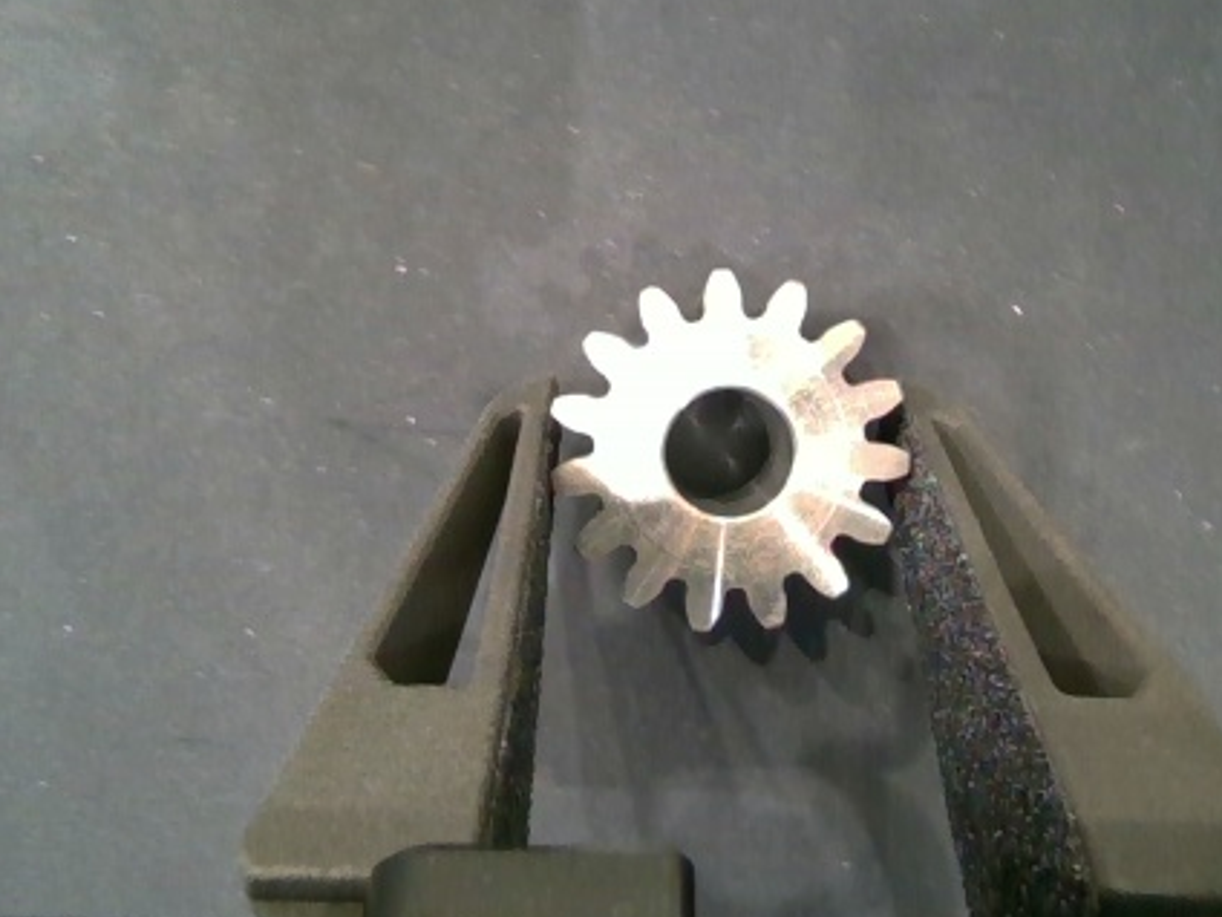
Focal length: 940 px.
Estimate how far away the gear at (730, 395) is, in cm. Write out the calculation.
Physical span: about 3.9 cm
Edges: (730, 272), (730, 589)
Apparent span = 589 - 272 = 317 px
Distance = focal length * physical span / apparent span = 940 * 3.9 / 317 = 11.6 cm
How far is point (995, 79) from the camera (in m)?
0.136
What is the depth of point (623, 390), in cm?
11.4
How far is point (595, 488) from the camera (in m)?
0.114
